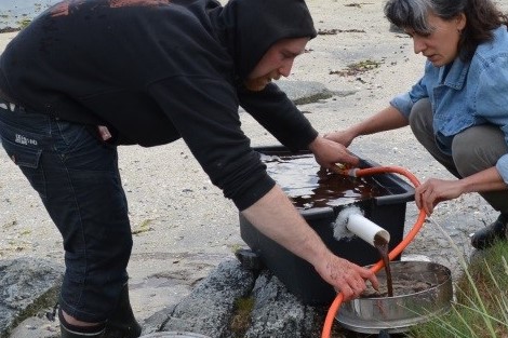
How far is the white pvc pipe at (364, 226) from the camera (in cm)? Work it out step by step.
Edge pixels: (333, 224), (390, 237)
Physical size ≈ 19.2 cm
Apparent size = √((390 − 333)² + (237 − 224)²) = 58 px
Focal length ≈ 960 px
Depth = focal length × physical size / apparent size = 960 × 19.2 / 58 = 317.8 cm
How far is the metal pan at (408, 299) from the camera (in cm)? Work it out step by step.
Edge pixels: (343, 327), (449, 269)
Physical size ≈ 38.7 cm
Apparent size = √((449 − 343)² + (327 − 269)²) = 121 px
Depth = focal length × physical size / apparent size = 960 × 38.7 / 121 = 307.0 cm
